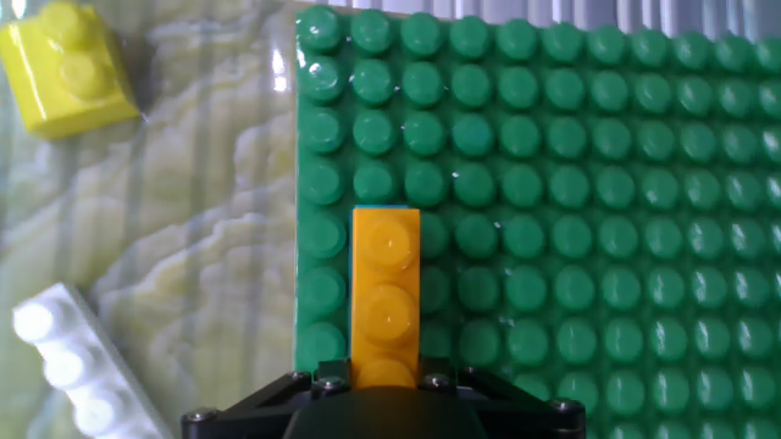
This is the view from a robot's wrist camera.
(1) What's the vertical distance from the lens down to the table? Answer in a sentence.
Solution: The camera is 37.3cm above the table.
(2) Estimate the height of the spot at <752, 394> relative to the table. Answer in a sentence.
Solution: Measured up from the table, the spot at <752, 394> is at 6.8cm.
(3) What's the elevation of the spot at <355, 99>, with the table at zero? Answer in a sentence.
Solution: Relative to the table, the height of the spot at <355, 99> is 6.1cm.
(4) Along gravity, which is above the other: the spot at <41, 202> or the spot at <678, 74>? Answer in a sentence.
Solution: The one that's higher is the spot at <678, 74>.
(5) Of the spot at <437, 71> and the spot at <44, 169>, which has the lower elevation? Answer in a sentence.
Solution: The one that's lower is the spot at <44, 169>.
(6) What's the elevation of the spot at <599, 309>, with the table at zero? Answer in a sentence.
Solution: The spot at <599, 309> is 6.1cm above the table.
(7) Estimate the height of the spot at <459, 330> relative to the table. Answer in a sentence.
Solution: The spot at <459, 330> is 6.0cm above the table.
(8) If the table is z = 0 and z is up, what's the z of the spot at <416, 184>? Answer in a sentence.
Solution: The spot at <416, 184> is 6.6cm above the table.
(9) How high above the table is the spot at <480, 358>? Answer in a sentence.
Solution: Relative to the table, the height of the spot at <480, 358> is 6.7cm.
